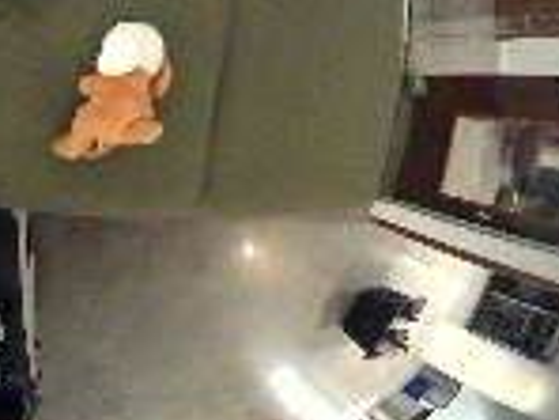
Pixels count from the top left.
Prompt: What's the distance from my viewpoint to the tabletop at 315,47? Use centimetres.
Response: 52.9

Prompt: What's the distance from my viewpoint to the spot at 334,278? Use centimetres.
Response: 170.8

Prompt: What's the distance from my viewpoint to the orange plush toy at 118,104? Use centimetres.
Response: 27.0

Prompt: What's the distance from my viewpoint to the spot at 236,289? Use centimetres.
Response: 128.0

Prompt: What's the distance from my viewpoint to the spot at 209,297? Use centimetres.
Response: 120.7

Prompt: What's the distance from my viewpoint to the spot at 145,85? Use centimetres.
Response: 29.2

